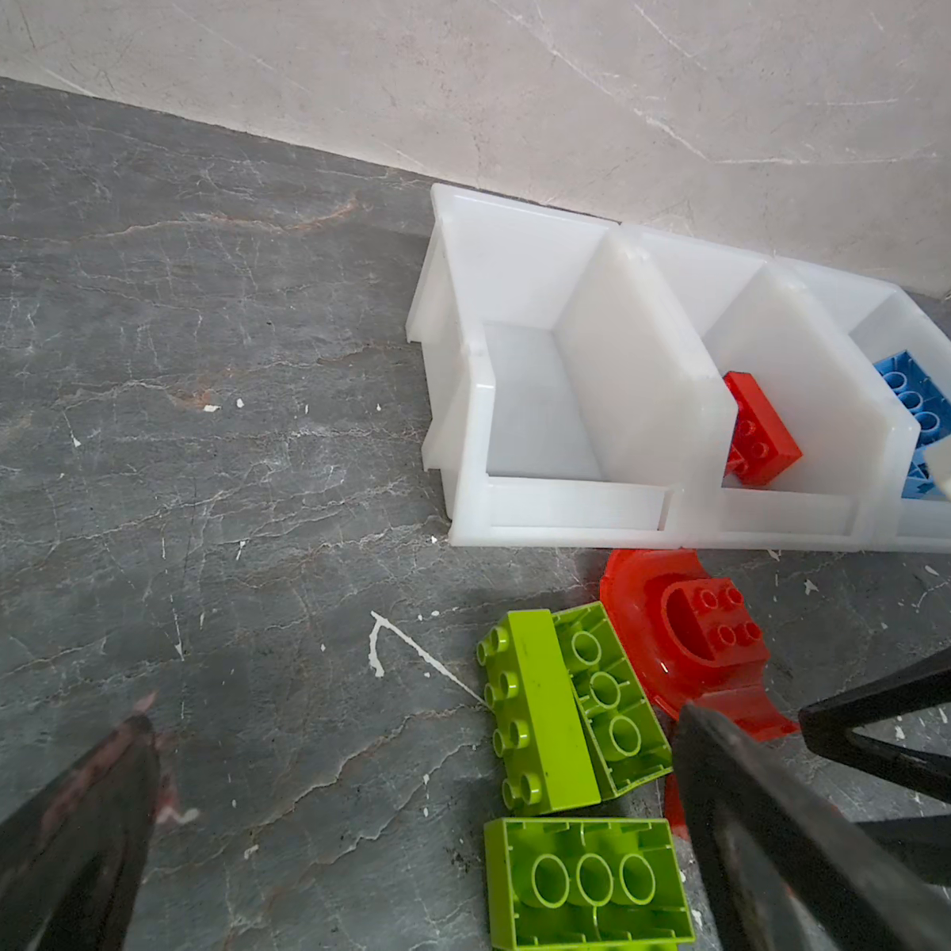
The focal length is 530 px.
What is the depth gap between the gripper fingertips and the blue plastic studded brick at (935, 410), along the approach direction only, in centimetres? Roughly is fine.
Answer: about 24cm
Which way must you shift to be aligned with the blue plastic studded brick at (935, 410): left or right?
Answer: right
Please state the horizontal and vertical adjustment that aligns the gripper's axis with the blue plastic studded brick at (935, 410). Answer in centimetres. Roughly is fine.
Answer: 32cm to the right, 4cm down
